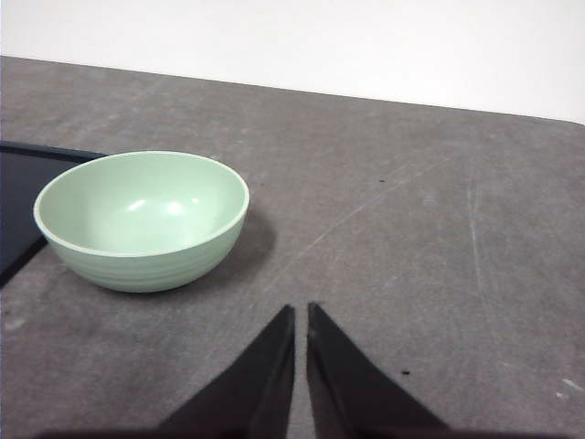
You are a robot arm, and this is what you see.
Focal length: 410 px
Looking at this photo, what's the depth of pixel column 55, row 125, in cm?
That's 49.1 centimeters.
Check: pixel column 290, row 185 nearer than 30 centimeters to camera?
No
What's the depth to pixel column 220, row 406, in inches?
About 2.9 inches from the camera.
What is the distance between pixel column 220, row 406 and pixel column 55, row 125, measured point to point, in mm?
I'd say 521 millimeters.
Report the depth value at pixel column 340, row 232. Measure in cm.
That's 36.6 centimeters.
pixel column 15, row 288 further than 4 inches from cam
Yes
